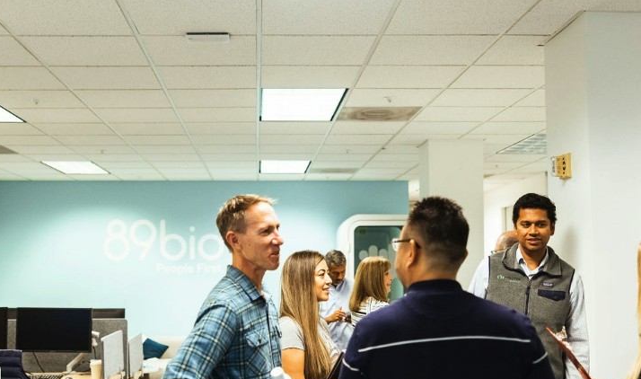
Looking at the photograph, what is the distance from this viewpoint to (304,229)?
9.89 metres

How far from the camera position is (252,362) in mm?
1783

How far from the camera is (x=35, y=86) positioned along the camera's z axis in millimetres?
4581

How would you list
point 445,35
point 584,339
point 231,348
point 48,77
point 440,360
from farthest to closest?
point 48,77 > point 445,35 > point 584,339 > point 231,348 > point 440,360

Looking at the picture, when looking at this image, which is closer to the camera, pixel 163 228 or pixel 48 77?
pixel 48 77

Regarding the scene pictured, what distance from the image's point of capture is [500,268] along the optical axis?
3.15m

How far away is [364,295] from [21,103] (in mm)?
2919

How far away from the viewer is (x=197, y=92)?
15.7 feet

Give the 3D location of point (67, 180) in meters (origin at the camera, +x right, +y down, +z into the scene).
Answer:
(-3.44, -0.13, 9.54)

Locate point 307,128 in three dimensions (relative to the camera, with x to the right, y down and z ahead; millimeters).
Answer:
(-116, -520, 6156)

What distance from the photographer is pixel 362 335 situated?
152 cm

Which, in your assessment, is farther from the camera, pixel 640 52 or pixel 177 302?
pixel 177 302

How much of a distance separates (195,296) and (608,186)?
284 inches

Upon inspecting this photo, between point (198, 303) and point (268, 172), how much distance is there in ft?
7.10

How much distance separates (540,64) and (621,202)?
1252mm

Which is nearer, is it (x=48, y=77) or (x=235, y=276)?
(x=235, y=276)

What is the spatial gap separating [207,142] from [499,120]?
2669mm

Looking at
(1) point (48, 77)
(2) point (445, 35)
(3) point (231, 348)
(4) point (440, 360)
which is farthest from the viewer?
(1) point (48, 77)

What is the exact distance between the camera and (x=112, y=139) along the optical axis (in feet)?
21.5

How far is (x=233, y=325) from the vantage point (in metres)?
1.74

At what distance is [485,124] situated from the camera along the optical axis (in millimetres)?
6143

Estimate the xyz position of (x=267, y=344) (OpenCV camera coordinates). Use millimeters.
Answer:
(-137, 403, 1852)

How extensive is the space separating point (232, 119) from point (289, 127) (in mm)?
552
